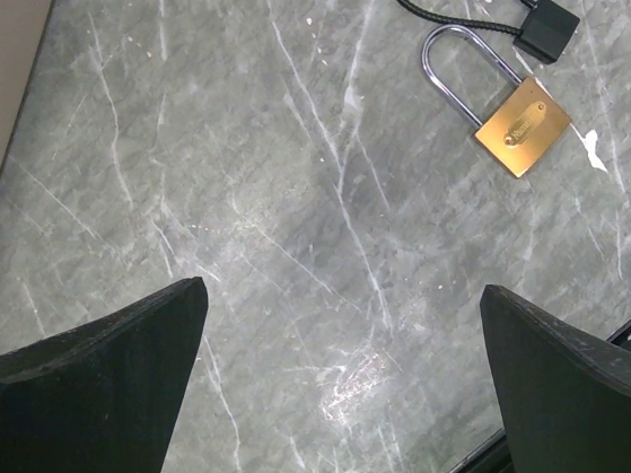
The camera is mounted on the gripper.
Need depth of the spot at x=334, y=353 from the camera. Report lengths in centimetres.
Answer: 36.1 centimetres
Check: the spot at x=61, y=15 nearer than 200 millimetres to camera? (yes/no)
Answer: no
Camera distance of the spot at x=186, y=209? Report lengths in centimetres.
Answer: 35.4 centimetres
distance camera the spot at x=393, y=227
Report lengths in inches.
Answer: 13.8 inches
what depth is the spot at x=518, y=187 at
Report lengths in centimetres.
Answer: 34.4 centimetres
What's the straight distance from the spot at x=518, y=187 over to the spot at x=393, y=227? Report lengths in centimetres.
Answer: 9.7 centimetres
